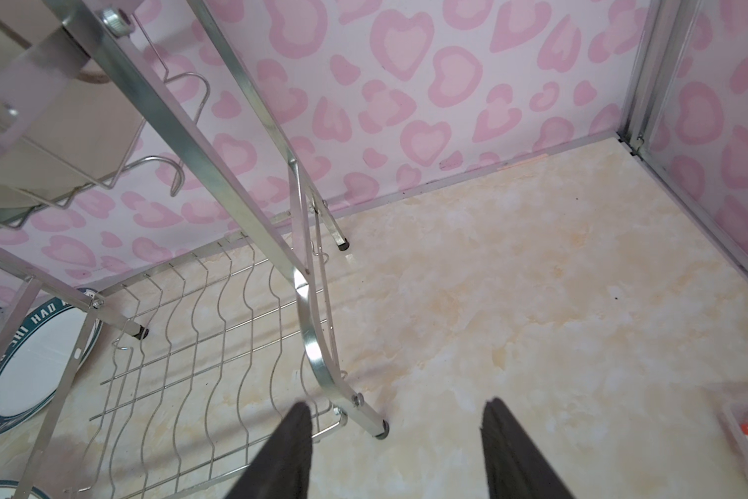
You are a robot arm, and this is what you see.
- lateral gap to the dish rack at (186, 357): left: 26.5 centimeters
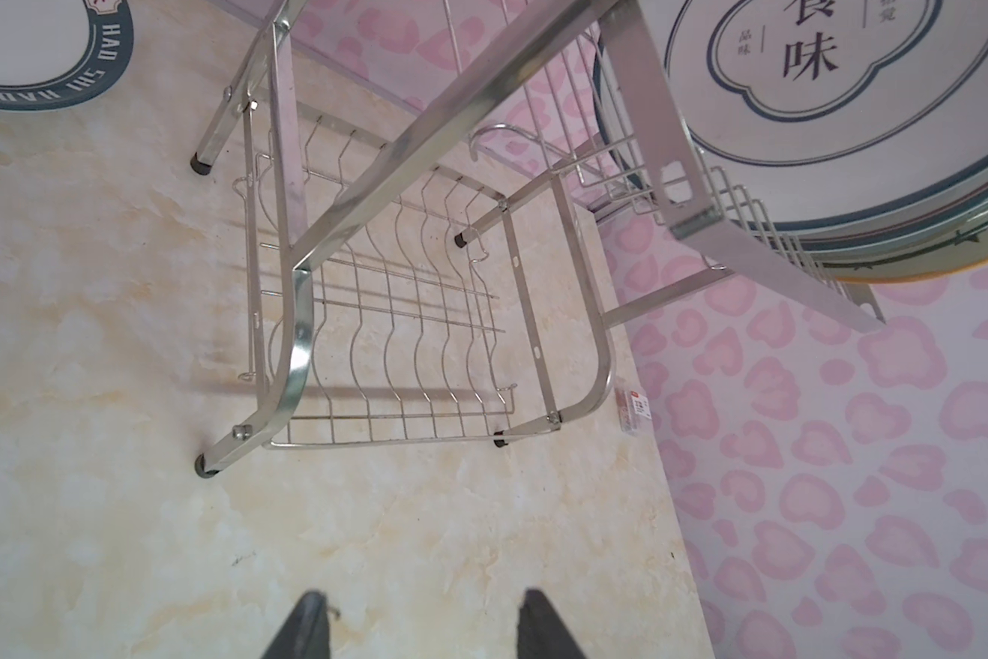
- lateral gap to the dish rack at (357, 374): left: 5.2 centimeters
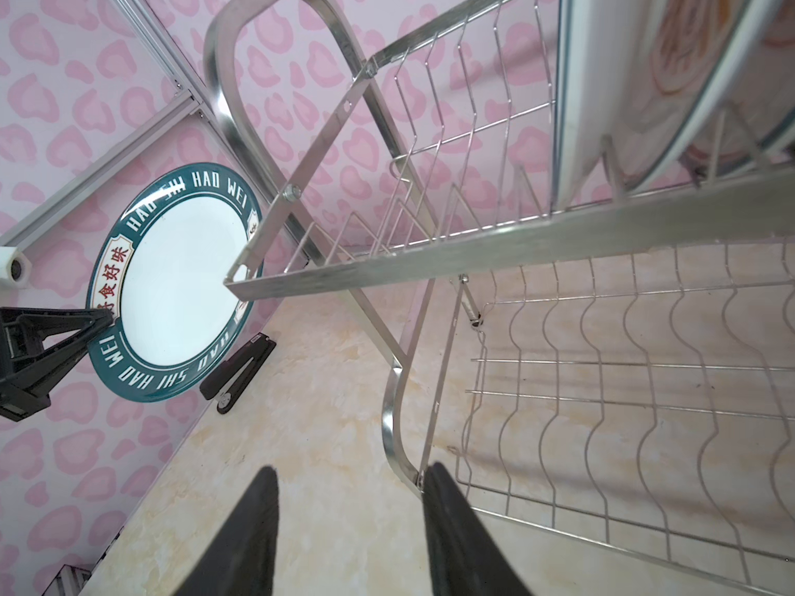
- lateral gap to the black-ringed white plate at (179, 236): left: 15.8 centimeters
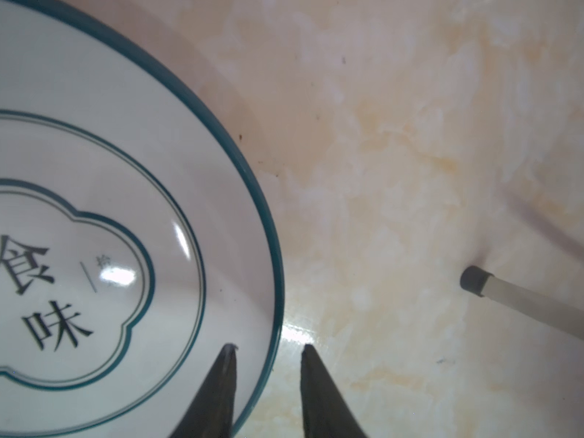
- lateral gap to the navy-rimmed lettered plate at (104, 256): left: 6.8 centimeters
